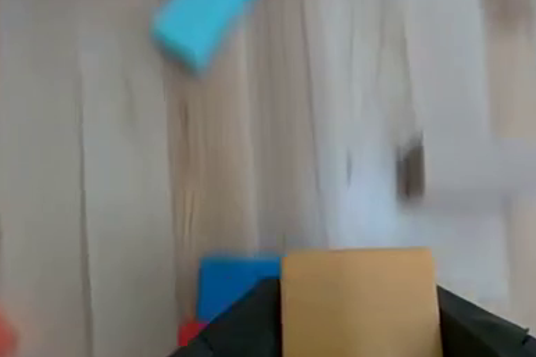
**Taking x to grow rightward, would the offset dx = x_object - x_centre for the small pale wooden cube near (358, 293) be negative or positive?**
Positive.

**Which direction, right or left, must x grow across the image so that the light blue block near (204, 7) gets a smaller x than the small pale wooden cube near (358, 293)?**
Right.

